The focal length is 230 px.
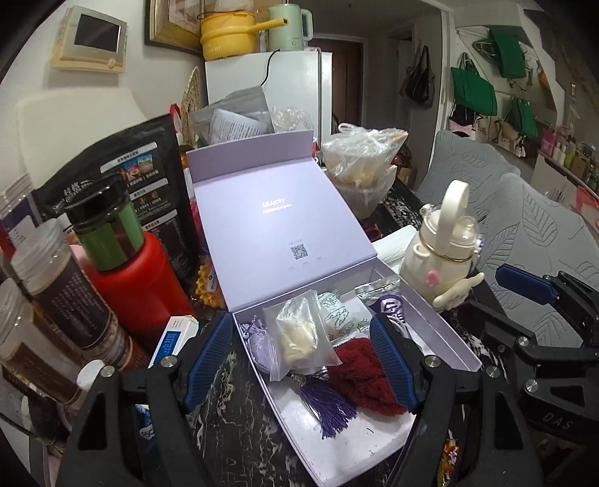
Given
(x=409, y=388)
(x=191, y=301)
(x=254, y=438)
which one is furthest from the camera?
(x=191, y=301)

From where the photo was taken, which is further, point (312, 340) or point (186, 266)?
point (186, 266)

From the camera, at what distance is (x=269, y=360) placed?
217 mm

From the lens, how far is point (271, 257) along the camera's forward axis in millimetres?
298

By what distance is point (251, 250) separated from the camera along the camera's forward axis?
29.8cm

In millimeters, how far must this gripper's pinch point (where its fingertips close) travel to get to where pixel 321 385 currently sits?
152

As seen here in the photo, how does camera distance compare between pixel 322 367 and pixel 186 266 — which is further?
pixel 186 266

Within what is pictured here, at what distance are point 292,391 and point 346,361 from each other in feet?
0.27

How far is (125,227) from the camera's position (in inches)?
6.69

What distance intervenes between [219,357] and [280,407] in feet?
0.60

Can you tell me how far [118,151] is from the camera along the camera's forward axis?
0.21 m

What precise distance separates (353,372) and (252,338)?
115 millimetres

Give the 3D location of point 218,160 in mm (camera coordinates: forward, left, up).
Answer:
(332, 127, 149)

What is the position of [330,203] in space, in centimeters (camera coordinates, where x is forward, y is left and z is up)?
(35.7, -5.1, 7.9)

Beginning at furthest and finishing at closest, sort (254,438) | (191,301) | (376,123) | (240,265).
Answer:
(376,123) > (191,301) > (240,265) > (254,438)

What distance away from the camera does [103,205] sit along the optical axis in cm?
14.3

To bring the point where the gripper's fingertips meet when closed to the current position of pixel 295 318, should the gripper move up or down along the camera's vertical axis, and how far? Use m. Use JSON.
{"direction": "down", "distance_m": 0.032}

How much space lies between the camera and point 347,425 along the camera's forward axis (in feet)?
0.65

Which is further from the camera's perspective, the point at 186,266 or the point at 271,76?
the point at 271,76

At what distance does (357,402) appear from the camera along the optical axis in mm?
201

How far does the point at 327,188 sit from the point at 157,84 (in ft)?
2.07

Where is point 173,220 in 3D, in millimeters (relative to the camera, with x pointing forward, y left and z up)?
(294, 179, 48)

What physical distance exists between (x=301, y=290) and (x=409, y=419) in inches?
8.53

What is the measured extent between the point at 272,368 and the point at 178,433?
180 millimetres

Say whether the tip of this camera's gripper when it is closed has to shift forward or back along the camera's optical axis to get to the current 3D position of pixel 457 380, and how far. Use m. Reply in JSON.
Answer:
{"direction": "back", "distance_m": 0.069}

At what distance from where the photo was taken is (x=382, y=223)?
1.651 feet

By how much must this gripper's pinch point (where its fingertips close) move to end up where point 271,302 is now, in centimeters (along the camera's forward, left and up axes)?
(14.5, 3.3, -2.4)
